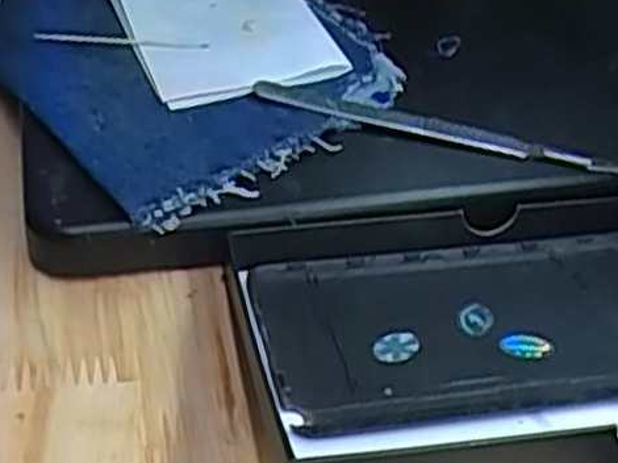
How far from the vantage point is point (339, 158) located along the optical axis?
0.319 meters

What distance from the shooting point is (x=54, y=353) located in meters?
0.279

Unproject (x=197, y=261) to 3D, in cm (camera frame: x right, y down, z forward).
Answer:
(-3.6, 0.9, 30.3)

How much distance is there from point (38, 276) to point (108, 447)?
2.72 inches

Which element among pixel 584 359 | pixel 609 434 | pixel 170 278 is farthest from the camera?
pixel 170 278

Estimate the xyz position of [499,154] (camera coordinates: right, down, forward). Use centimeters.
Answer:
(6.4, -2.6, 32.3)

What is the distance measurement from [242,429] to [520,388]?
0.077 m

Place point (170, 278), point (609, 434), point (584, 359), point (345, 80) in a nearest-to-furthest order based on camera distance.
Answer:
1. point (609, 434)
2. point (584, 359)
3. point (170, 278)
4. point (345, 80)

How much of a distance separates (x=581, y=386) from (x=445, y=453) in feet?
0.188

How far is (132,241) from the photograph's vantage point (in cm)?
29.2

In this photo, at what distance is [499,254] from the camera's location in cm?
31.5

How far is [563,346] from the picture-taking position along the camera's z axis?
27.6 cm

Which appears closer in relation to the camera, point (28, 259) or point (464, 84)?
point (28, 259)

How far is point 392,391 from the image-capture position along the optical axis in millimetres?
257

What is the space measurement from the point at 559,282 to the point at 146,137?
0.143m

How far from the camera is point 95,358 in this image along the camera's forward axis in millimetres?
279

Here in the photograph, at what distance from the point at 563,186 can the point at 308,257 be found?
0.299 feet

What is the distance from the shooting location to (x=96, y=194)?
11.53 inches

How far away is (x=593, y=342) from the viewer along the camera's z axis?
278 millimetres

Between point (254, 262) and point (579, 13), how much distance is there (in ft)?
0.618

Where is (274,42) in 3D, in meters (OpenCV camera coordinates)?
(-0.013, -0.069, 0.347)

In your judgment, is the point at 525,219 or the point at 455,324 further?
the point at 525,219
